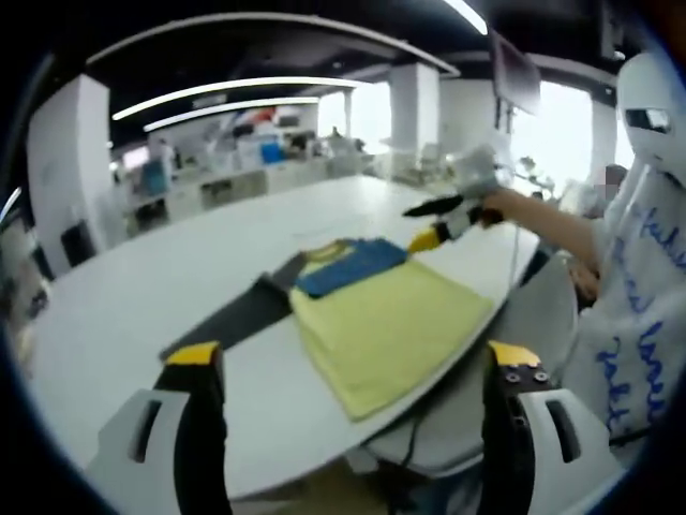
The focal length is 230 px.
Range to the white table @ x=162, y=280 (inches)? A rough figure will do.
approx. 20in
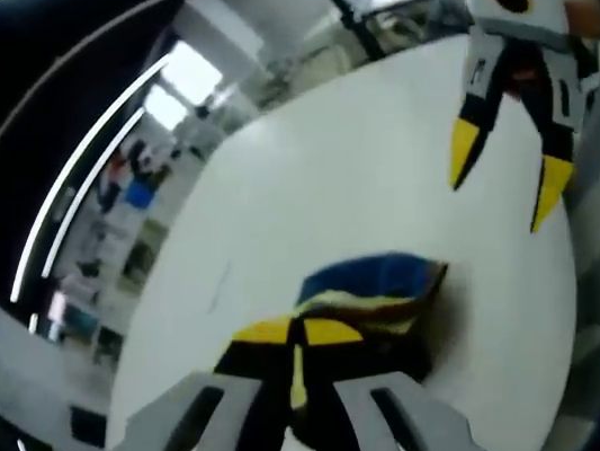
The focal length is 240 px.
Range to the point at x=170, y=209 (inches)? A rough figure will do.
approx. 82in
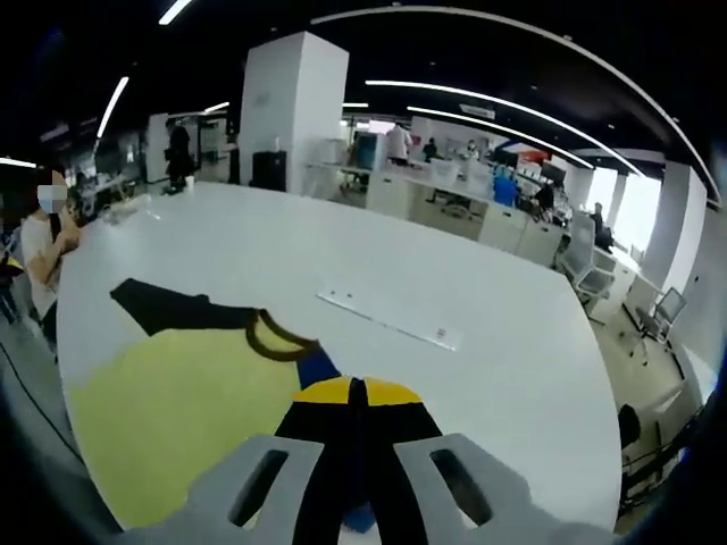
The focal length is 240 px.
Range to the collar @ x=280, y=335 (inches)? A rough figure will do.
approx. 15in
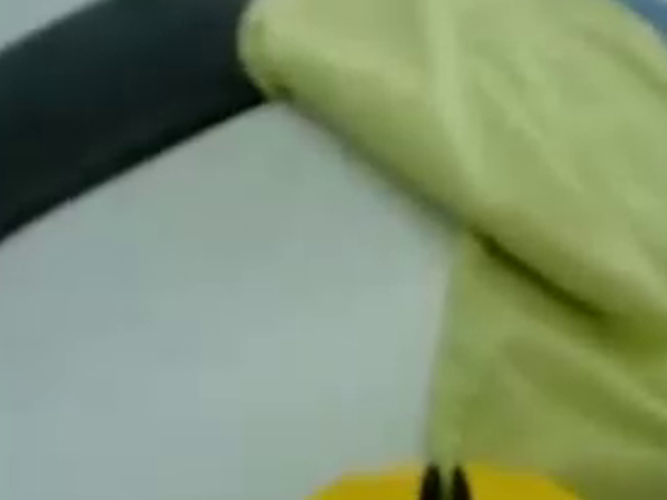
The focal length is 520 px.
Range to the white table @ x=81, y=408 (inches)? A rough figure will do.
approx. 5in
